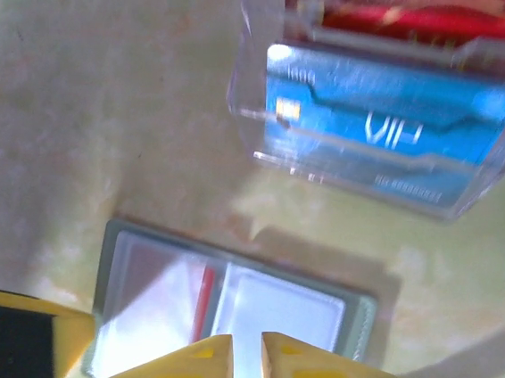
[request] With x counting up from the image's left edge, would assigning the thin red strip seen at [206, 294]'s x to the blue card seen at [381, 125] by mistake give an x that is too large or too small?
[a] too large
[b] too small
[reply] [b]
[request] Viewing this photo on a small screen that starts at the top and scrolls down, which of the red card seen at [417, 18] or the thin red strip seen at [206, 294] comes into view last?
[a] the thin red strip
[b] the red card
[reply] [a]
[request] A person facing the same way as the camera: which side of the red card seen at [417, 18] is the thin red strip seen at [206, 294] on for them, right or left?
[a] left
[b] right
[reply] [a]
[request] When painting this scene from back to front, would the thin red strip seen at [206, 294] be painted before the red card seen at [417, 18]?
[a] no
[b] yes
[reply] [b]
